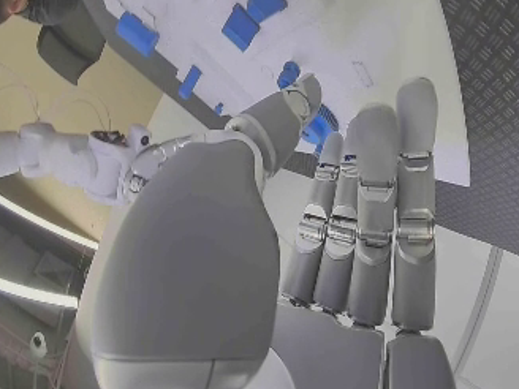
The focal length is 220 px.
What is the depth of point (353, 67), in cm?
13.3
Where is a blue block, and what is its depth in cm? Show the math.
Position in the image: (239, 26)
Endpoints: (229, 17), (252, 37)
Size in the image = sqrt((252 - 229)^2 + (37 - 17)^2) = 30 px
Physical size ≈ 1.9 cm
Distance from the camera = focal length * physical size / size in the image = 220 * 1.9 / 30 = 13.9 cm
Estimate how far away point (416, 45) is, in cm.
9.1
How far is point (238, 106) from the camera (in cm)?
31.7
